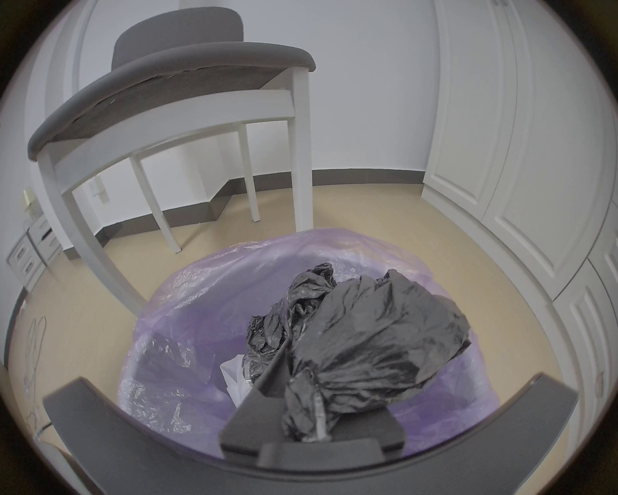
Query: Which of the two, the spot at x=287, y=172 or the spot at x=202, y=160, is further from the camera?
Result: the spot at x=287, y=172
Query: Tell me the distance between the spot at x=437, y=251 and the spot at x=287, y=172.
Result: about 31.3in
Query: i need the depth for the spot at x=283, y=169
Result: about 33.5in
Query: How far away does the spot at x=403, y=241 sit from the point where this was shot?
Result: about 20.8in
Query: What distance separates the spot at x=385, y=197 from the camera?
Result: about 31.7in
